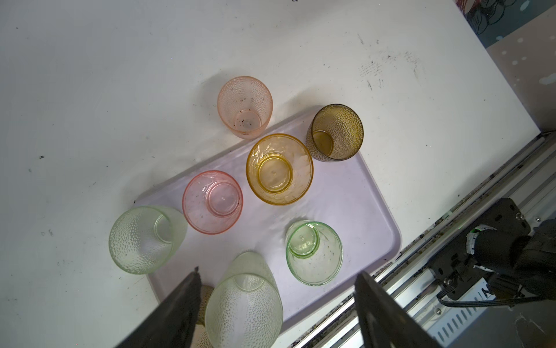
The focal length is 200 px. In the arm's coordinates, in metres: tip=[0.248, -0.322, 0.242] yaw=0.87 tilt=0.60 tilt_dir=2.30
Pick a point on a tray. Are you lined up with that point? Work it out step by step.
Tray: at (342, 201)
Going straight down, the gripper lands at: (261, 222)
Error right in the image: about 0.138 m
Error up in the image: about 0.032 m
Image right, in the arm's axes = (cos(yaw), sin(yaw)) = (cos(0.87), sin(0.87)) = (0.645, 0.764)
Image up, in the arm's axes = (-sin(yaw), cos(yaw)) = (-0.764, 0.645)
Move = error right * image right + error up * image up = 0.138 * (0.645, 0.764) + 0.032 * (-0.764, 0.645) = (0.065, 0.126) m
Target = tip + move = (0.248, -0.322) + (0.065, 0.126) = (0.313, -0.196) m
Length of the move = sqrt(0.065^2 + 0.126^2) = 0.142 m
Lined up (within 0.02 m)? 0.142 >= 0.02, so no
